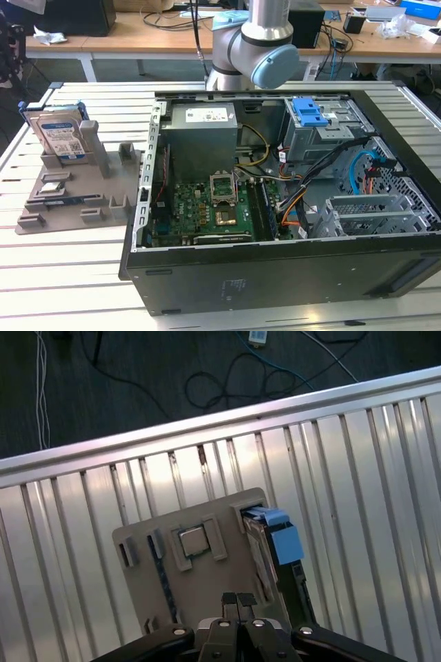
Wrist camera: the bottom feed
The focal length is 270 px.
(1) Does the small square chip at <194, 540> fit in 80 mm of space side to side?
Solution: Yes
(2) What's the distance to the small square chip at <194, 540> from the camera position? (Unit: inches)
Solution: 13.8
